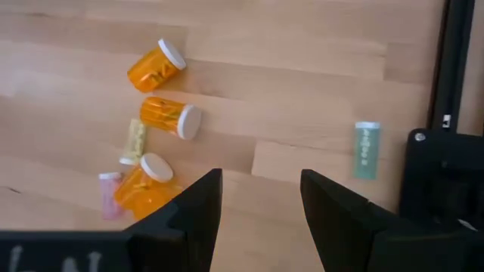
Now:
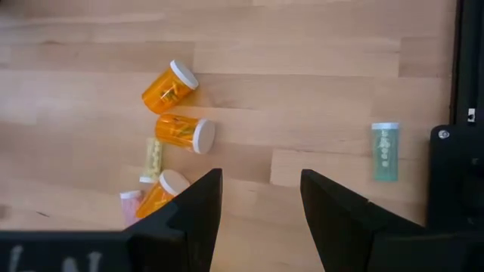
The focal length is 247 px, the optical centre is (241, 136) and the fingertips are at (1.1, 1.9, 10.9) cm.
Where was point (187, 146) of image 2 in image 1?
[172, 130]
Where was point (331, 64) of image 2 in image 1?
[320, 62]
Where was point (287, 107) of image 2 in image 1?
[274, 100]
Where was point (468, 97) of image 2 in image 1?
[445, 104]
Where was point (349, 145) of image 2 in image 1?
[330, 141]
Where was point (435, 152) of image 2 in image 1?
[410, 154]
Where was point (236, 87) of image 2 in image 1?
[225, 76]
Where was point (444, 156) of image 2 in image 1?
[420, 159]
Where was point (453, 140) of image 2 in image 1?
[428, 144]
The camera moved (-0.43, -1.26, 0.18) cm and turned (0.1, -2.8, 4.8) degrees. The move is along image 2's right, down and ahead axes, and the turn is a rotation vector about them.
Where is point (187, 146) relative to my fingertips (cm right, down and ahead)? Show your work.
Match in image 1: (172, 130)
Lens distortion: small
Without the rotation = (172, 130) rotated by (-0.1, 2.8, -4.8) degrees = (185, 136)
Shift in y = 136 - 146 = -10 px
Pixels from centre = 136 - 136 = 0 px
Depth = (focal length · move down - pixels from centre · move ahead) / shift = (247 · (-1.26) - 0 · 0.18) / (-10) = (-311.22 - 0) / (-10) = -311.22 / (-10) = 31.1 cm
Right of the camera = (x - centre x) · depth / focal length = (187 - 241) · 31.1 / 247 = -6.8 cm
Down from the camera = (y - centre y) · depth / focal length = (146 - 136) · 31.1 / 247 = 1.3 cm
From the fingertips = (right, down, depth) - fingertips = (-6.8, 1.3, 31.1) - (1.1, 1.9, 10.9) = (-7.9, -0.6, 20.2) cm
Is that point where the fingertips would close? no
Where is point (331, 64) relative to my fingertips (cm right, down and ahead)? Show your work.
Match in image 1: (320, 62)
Lens distortion: small
Without the rotation = (320, 62) rotated by (-0.1, 2.8, -4.8) degrees = (327, 54)
Shift in y = 54 - 64 = -10 px
Pixels from centre = 54 - 136 = -82 px
Depth = (focal length · move down - pixels from centre · move ahead) / shift = (247 · (-1.26) - (-82) · 0.18) / (-10) = (-311.22 - (-14.76)) / (-10) = -296.46 / (-10) = 29.6 cm
Right of the camera = (x - centre x) · depth / focal length = (331 - 241) · 29.6 / 247 = 10.8 cm
Down from the camera = (y - centre y) · depth / focal length = (64 - 136) · 29.6 / 247 = -8.6 cm
From the fingertips = (right, down, depth) - fingertips = (10.8, -8.6, 29.6) - (1.1, 1.9, 10.9) = (9.7, -10.5, 18.7) cm
Is that point where the fingertips would close? no
